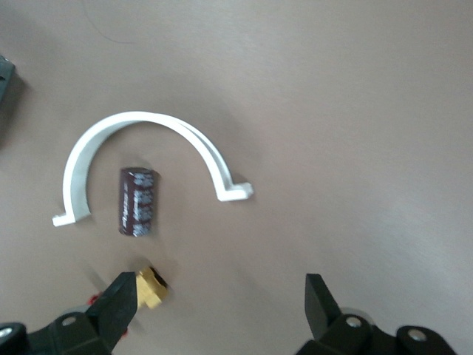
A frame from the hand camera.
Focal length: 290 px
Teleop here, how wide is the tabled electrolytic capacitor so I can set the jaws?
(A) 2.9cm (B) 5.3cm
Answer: (A)
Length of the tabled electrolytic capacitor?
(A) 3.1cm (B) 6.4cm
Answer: (B)
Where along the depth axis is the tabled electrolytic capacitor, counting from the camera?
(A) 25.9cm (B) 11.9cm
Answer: (A)
